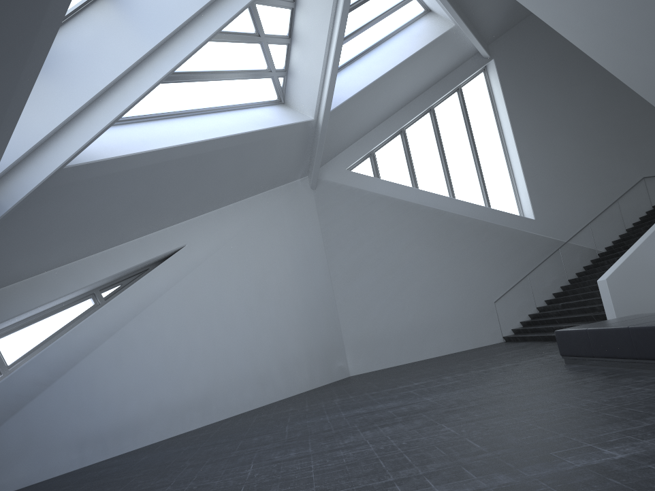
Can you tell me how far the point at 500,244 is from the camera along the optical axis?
1974 centimetres

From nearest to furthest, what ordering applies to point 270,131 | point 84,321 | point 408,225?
1. point 84,321
2. point 270,131
3. point 408,225

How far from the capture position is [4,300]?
9.03m

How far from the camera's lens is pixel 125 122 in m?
11.2

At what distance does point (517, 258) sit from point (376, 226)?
5.02 meters

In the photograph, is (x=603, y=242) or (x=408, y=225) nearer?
(x=408, y=225)

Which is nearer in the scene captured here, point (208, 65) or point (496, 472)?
point (496, 472)

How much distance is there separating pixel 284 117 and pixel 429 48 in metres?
5.90

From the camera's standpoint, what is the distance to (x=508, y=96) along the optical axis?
21.1m

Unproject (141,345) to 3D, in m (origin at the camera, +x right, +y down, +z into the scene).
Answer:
(-3.31, 1.79, 10.72)

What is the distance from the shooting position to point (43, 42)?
15.4ft

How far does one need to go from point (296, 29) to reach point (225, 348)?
7.90 meters

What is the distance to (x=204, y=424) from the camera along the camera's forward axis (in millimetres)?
11609

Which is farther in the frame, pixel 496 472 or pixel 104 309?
pixel 104 309

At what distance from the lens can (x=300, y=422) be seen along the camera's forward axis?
30.6 feet

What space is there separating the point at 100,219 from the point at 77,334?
1996 millimetres

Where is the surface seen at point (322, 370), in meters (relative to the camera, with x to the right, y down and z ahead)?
(-0.14, 3.32, 15.94)

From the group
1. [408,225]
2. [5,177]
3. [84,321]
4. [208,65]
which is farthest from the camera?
[408,225]

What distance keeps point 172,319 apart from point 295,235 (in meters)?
5.61

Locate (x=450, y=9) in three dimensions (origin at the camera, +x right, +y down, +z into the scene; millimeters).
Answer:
(3501, -6724, 17268)

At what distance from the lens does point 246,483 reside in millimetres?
5704

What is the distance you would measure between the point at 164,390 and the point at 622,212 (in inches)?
695

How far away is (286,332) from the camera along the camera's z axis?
14913 mm
